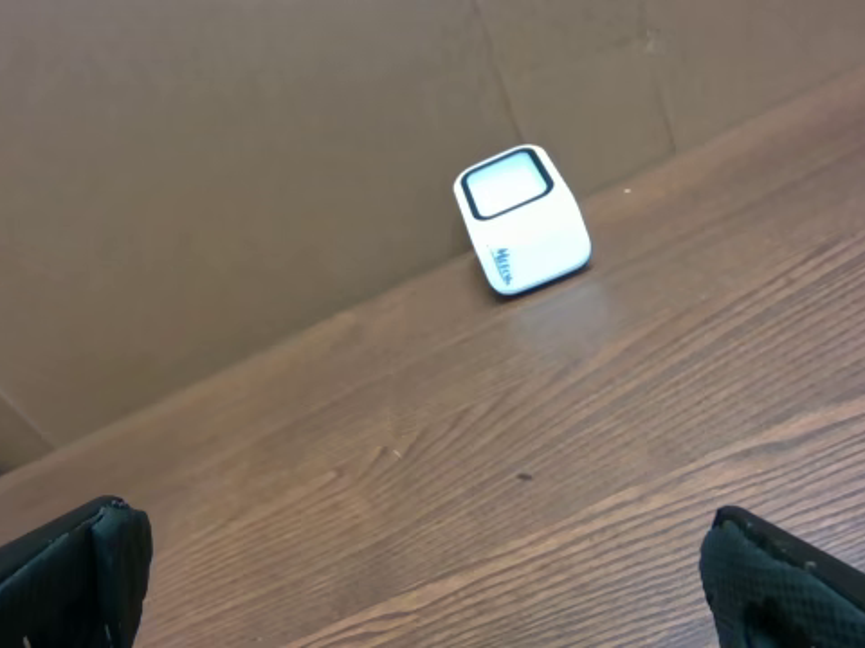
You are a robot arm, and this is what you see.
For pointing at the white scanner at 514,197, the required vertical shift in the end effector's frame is down.
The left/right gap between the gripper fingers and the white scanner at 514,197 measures 8.0 centimetres to the right.
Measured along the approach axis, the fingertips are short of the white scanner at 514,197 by 41.7 centimetres.
